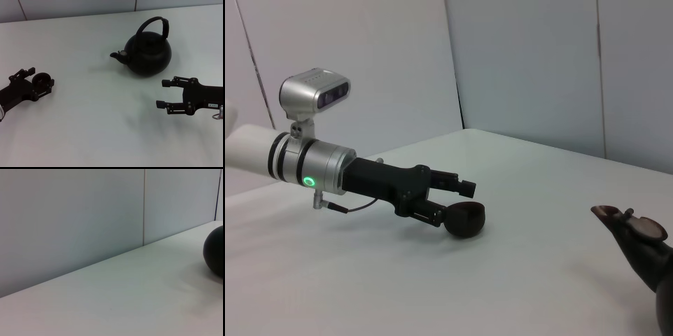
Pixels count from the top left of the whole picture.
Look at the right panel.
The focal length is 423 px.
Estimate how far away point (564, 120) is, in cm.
74.7
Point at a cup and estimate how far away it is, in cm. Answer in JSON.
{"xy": [464, 219], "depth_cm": 47.4}
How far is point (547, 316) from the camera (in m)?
0.347
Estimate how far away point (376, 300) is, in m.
0.403
